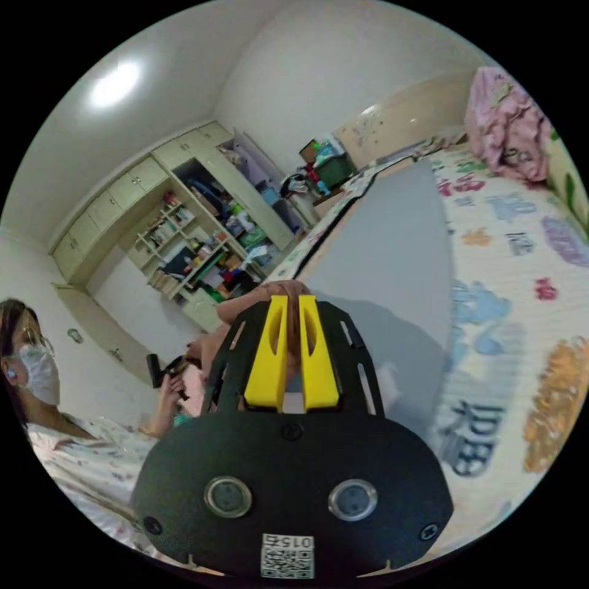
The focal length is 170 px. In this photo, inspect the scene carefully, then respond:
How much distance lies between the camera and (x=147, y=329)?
2.665 meters

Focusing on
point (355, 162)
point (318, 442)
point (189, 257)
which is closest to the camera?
point (318, 442)

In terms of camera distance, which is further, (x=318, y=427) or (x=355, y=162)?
(x=355, y=162)

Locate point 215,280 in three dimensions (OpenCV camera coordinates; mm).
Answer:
(-1413, -370, 3039)

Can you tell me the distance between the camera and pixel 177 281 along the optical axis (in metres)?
2.482

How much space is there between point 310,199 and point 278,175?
109.6 cm

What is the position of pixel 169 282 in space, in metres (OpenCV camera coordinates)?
(-1.991, -0.293, 2.402)

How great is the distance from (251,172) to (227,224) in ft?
4.637

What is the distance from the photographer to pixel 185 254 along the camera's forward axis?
2.696 m

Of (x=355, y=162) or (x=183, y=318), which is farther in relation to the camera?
(x=183, y=318)

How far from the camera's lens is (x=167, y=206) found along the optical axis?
2.621m

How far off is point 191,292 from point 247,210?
1.739 m

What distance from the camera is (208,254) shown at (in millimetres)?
2702

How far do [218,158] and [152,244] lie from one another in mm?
2048

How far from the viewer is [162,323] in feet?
9.240

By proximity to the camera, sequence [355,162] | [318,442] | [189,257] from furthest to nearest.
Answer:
[189,257]
[355,162]
[318,442]

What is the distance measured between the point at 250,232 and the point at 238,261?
55.1 centimetres

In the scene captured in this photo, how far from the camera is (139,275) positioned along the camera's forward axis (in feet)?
8.214

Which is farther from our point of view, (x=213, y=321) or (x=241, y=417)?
(x=213, y=321)

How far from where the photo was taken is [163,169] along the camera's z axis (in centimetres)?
200.7

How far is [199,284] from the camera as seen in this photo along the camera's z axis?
9.164 ft

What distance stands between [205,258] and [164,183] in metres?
1.666

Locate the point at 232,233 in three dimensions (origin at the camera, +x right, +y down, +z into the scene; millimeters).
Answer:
(-1049, -1182, 2832)
